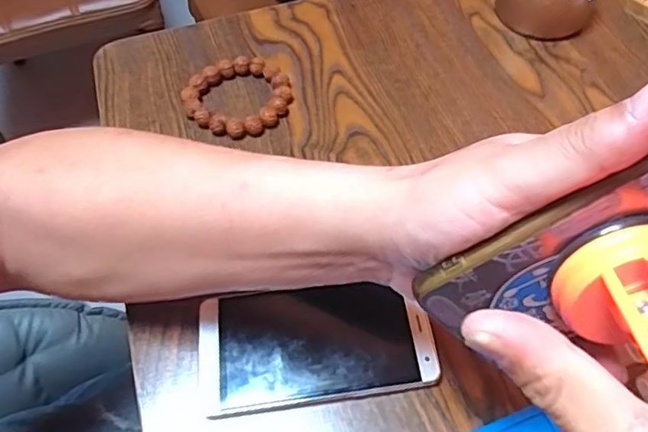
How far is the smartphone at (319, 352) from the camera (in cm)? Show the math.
Opposite edges: (199, 363), (432, 328)
Real size parallel to the image plane ≈ 14.5 cm
Size in the image = √((432 − 199)² + (363 − 328)²) = 236 px
Focal length ≈ 560 px
Distance from the camera = focal length × real size ÷ size in the image = 560 × 14.5 ÷ 236 = 34.4 cm
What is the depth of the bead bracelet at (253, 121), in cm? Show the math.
Opposite edges: (180, 97), (294, 97)
Real size parallel to the image plane ≈ 9.5 cm
Size in the image = 294 − 180 = 114 px
Distance from the camera = focal length × real size ÷ size in the image = 560 × 9.5 ÷ 114 = 46.7 cm
